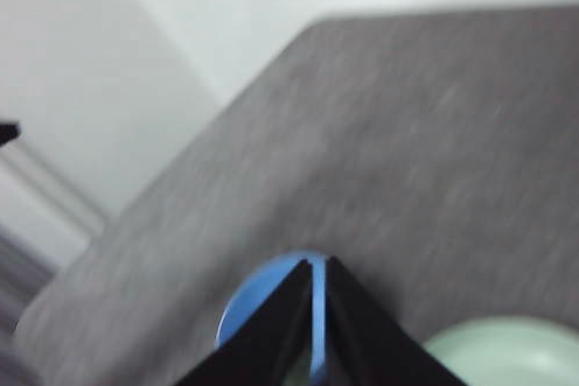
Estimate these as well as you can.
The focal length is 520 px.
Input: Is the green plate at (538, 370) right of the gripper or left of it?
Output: Right!
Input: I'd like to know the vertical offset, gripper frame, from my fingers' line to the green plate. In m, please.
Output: Move 0.225 metres down.
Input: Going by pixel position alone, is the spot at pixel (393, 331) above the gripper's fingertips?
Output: No.
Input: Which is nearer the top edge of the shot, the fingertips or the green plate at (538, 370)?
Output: The fingertips are closer to the top edge than the green plate at (538, 370).
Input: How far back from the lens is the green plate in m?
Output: The depth is 0.396 metres.
